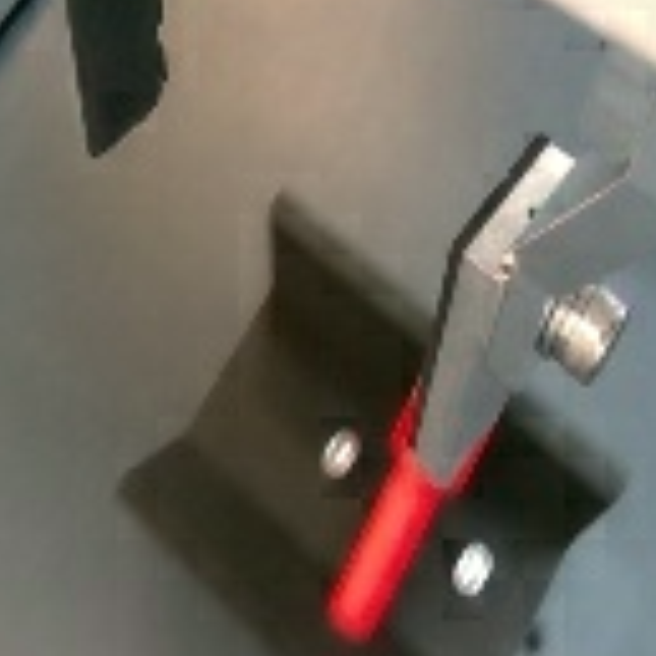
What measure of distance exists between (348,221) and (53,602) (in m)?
0.150

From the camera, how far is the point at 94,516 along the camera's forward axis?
26.7cm

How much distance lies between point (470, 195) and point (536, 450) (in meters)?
0.098

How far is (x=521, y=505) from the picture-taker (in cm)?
26.6

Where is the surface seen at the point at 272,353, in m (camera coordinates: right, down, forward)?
(-0.020, 0.007, 0.281)

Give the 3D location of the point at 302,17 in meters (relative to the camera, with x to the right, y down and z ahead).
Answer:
(-0.011, -0.095, 0.335)

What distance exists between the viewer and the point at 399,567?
0.236m

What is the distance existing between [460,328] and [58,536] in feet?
0.644

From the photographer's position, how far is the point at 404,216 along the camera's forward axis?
0.308 m

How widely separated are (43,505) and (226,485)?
67 millimetres

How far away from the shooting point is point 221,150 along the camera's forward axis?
0.314m

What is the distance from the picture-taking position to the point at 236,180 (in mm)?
310

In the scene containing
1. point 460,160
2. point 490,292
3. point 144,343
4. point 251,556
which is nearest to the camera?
point 490,292

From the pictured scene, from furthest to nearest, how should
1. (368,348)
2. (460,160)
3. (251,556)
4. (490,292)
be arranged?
(460,160) → (368,348) → (251,556) → (490,292)

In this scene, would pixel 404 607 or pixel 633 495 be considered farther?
pixel 633 495

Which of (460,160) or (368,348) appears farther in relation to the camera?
(460,160)

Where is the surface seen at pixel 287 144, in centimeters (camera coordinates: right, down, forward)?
(-1.7, -5.3, 31.6)

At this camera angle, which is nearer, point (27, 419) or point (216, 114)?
point (27, 419)

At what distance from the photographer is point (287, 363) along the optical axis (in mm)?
280

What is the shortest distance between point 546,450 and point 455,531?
0.044 m

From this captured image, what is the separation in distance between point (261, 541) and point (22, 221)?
0.454ft

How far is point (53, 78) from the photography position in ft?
1.055

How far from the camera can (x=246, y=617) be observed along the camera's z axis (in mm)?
224
